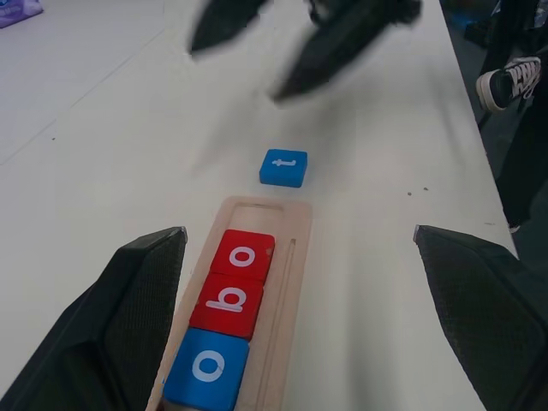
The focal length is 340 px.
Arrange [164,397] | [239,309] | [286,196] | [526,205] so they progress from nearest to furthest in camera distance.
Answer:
[164,397], [239,309], [286,196], [526,205]

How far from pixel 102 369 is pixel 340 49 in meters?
0.141

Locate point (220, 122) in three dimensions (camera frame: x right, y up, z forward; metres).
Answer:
(-0.046, 0.075, 0.301)

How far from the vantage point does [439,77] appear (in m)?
0.332

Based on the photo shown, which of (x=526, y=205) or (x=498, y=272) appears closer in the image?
(x=498, y=272)

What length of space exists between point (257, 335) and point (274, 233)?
0.064 metres

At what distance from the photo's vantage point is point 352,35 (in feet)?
0.473

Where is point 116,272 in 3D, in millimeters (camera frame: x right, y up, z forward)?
(-33, -14, 72)

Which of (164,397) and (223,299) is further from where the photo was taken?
(223,299)

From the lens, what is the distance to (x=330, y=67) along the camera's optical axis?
144mm

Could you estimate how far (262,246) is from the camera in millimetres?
194

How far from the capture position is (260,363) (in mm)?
152

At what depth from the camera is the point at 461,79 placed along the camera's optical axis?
326 mm

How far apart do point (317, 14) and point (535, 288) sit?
158mm

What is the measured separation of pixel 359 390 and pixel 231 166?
0.173 metres

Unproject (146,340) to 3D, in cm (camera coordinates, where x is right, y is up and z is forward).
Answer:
(-2.8, -3.0, 7.4)

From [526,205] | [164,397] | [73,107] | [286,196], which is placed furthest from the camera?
[526,205]

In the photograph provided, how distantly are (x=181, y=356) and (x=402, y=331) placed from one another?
0.345 feet

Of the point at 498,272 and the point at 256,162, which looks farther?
the point at 256,162

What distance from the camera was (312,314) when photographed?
0.565 feet

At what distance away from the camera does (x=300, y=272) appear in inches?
7.35

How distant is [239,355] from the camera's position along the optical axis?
15.0 centimetres

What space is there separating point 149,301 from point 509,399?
0.252 ft
